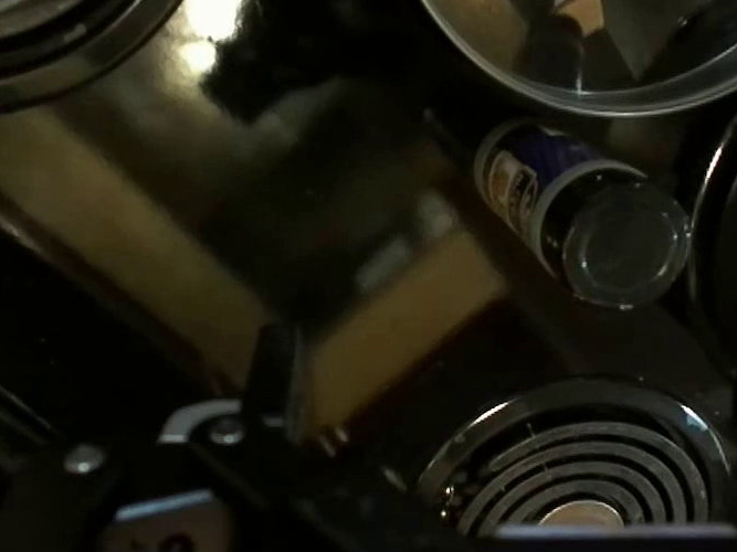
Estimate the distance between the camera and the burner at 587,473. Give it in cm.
41.7
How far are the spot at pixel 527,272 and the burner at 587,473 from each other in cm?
11.5
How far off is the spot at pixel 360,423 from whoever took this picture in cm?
40.1
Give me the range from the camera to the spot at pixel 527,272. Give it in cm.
38.2
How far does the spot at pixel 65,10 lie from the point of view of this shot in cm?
30.4
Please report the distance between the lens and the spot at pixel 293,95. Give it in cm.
33.6
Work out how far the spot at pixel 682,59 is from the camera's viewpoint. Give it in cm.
34.8
